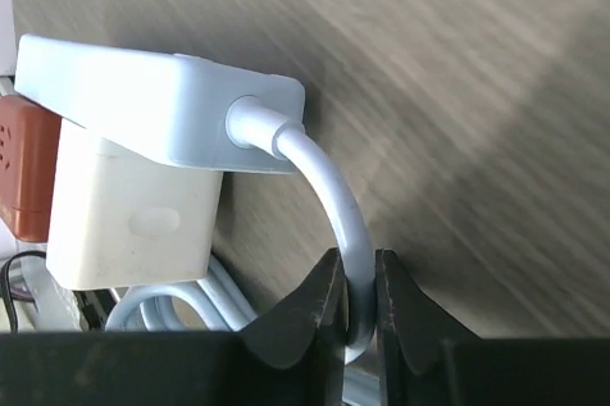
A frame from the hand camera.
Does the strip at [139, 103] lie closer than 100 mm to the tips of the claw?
Yes.
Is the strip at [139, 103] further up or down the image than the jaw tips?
Up.
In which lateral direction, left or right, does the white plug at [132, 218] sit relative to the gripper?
Left.
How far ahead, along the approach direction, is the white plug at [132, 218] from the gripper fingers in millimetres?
23 mm.
